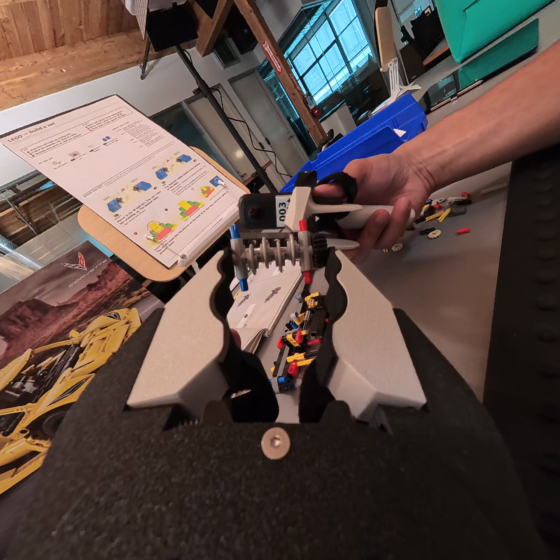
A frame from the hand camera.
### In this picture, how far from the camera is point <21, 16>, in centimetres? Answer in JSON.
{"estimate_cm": 246.2}

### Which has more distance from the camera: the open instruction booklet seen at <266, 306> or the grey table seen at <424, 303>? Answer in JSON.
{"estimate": "open instruction booklet"}

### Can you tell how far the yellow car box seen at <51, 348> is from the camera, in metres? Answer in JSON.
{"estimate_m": 0.336}

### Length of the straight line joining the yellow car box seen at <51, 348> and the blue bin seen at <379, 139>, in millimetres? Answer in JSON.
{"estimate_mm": 601}

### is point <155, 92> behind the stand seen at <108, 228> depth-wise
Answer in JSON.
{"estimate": true}

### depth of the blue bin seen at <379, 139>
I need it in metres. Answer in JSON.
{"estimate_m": 0.398}

